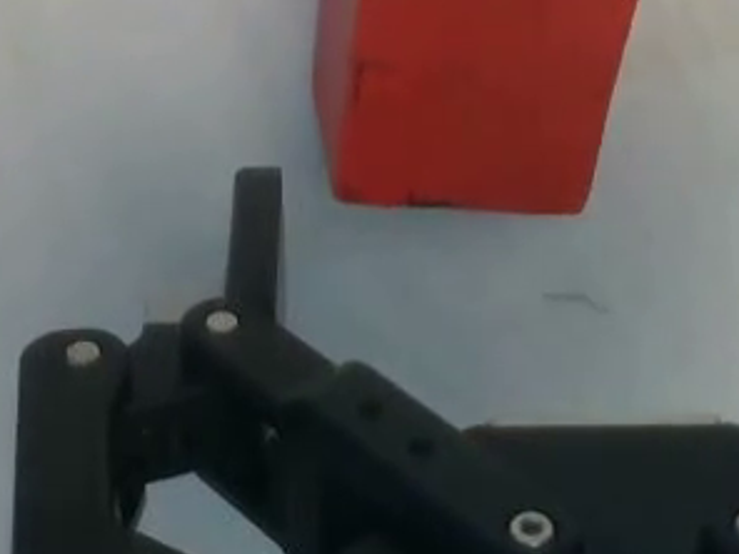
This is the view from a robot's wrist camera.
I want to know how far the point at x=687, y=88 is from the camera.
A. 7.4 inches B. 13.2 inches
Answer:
B
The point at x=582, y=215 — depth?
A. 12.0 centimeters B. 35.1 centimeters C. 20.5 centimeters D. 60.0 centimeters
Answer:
B
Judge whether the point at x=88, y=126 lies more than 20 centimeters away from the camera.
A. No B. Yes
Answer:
B
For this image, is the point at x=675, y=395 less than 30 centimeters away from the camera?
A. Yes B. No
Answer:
B
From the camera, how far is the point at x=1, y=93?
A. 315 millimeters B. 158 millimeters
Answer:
A
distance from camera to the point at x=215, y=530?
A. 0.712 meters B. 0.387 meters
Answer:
B
